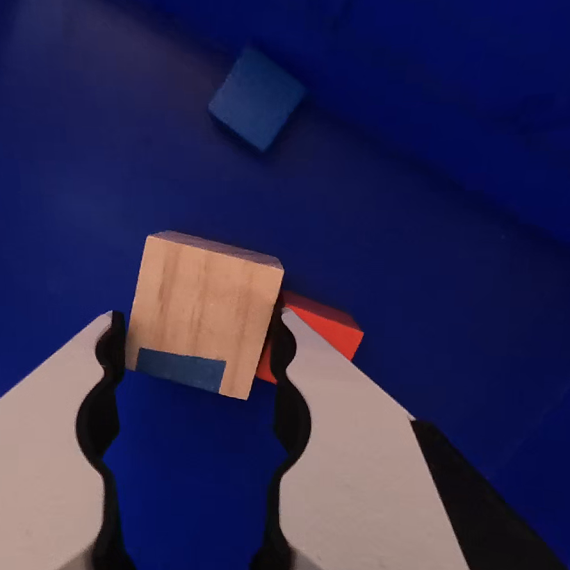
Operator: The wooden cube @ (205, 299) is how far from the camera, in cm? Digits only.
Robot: 14.1
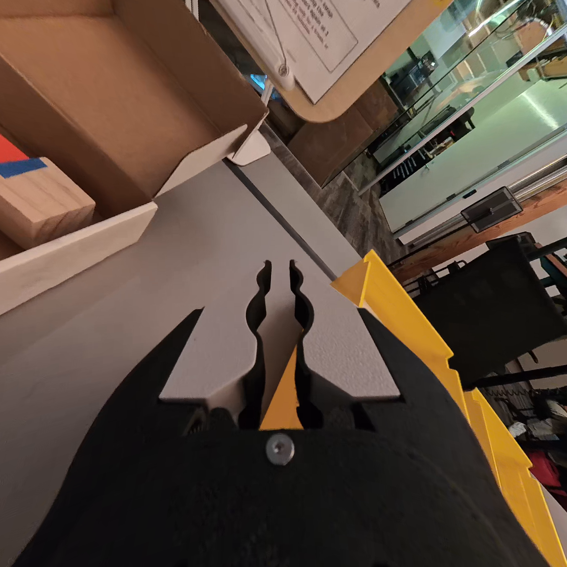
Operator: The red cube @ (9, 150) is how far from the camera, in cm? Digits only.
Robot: 15.5
